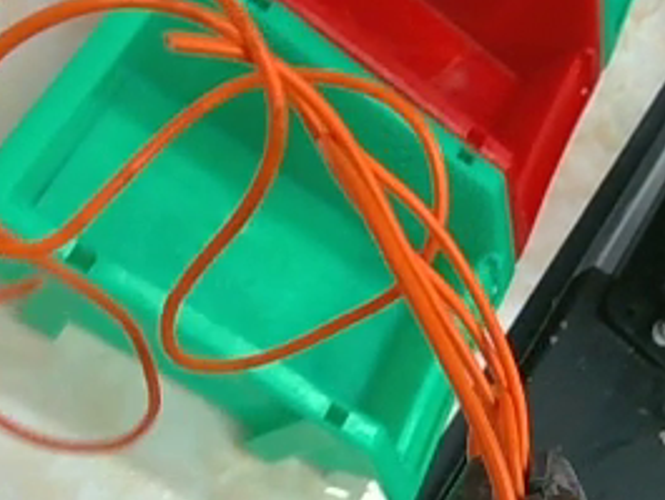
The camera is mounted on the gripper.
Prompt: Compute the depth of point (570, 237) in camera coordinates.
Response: approx. 48.3 cm

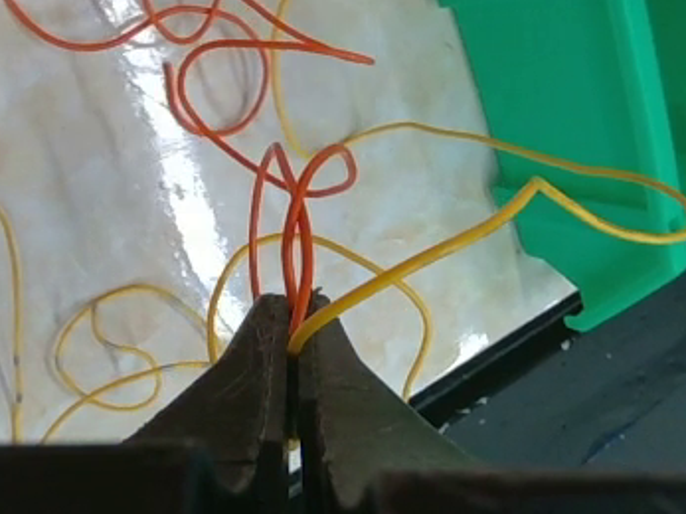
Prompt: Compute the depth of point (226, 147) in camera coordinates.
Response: approx. 24.3 cm

